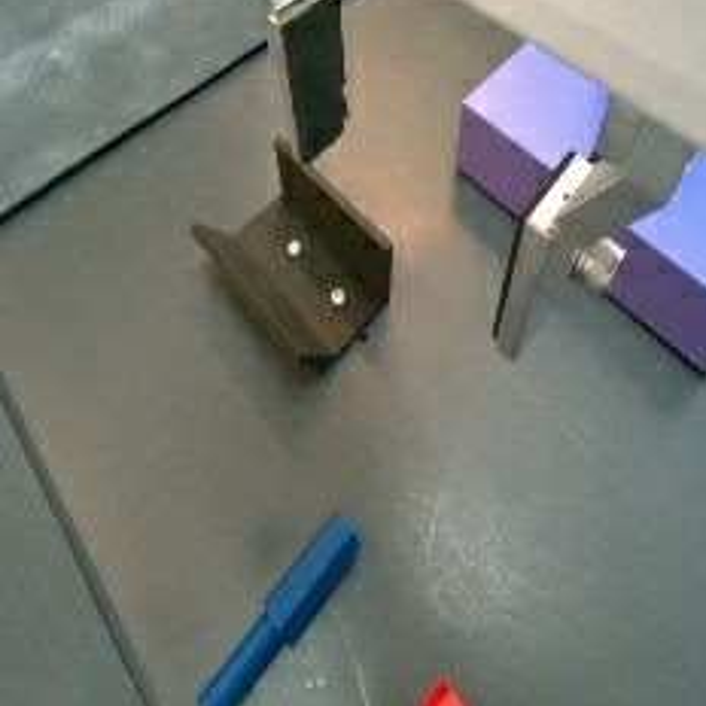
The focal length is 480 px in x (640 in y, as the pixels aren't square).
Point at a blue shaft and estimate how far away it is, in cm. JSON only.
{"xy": [260, 646], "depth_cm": 24.5}
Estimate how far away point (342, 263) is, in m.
0.366
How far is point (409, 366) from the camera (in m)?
0.336
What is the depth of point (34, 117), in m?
0.395
